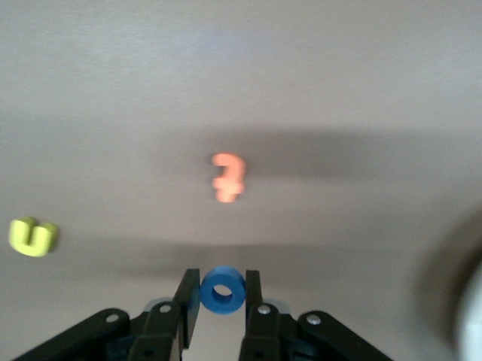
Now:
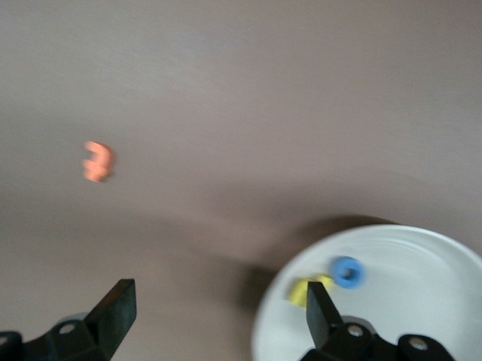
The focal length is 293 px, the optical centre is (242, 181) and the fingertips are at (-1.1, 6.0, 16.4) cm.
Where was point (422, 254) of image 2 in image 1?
out of view
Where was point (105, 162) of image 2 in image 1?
[241, 175]
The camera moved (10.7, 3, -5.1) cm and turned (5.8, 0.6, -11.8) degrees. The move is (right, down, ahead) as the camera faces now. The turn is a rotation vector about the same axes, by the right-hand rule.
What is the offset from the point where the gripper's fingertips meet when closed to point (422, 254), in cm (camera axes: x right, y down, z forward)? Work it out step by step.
In image 1: out of view, so can't triangulate
Estimated depth ~ 22.9 cm
Right of the camera ~ 14.2 cm
Down from the camera ~ 5.8 cm
Offset = (right, down, depth) - fingertips = (14.2, 5.8, 22.9) - (-1.1, 6.0, 16.4) = (15.3, -0.2, 6.5) cm
Between the fingers? no
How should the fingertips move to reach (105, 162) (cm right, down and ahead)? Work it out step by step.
In image 1: (241, 175)
Lens distortion: small
With the camera's turn undone = (241, 175) rotated by (-5.8, -0.6, 11.8) degrees = (236, 204)
Shift in x = 236 - 105 = 131 px
Pixels from centre = 236 - 242 = -6 px
Depth = (focal length * move right - pixels from centre * move ahead) / shift = (293 * 10.7 - (-6) * (-5.1)) / 131 = (3135.1 - 30.6) / 131 = 3104.5 / 131 = 23.7 cm
Right of the camera = (x - centre x) * depth / focal length = (105 - 242) * 23.7 / 293 = -11.1 cm
Down from the camera = (y - centre y) * depth / focal length = (162 - 181) * 23.7 / 293 = -1.5 cm
Offset = (right, down, depth) - fingertips = (-11.1, -1.5, 23.7) - (-1.1, 6.0, 16.4) = (-10.0, -7.5, 7.3) cm
Between the fingers? no
